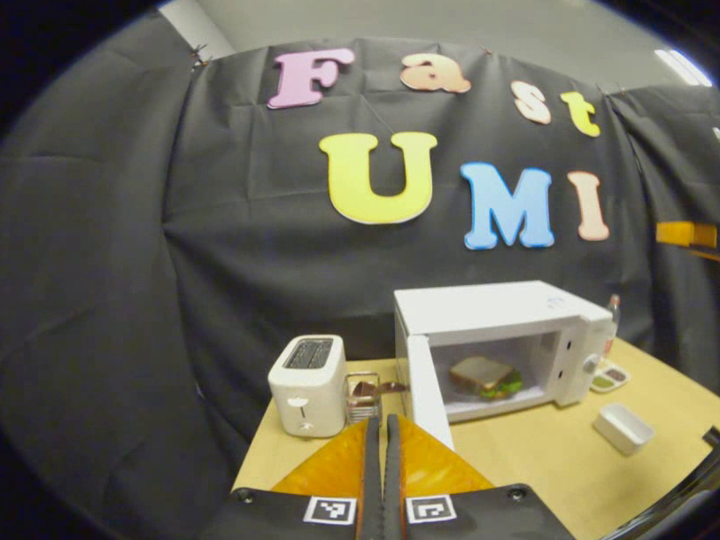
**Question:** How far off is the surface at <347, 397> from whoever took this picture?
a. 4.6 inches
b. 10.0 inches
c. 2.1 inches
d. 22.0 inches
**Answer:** d

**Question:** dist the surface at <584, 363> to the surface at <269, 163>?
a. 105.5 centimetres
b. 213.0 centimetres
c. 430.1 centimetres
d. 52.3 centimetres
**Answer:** a

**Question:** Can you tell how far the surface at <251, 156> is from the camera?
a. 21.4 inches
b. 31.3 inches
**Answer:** b

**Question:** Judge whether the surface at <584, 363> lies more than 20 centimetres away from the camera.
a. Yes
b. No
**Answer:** a

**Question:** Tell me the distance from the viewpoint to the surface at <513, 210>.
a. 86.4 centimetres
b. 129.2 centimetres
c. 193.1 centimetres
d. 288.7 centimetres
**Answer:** a

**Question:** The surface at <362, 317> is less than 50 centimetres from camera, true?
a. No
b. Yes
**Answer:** a

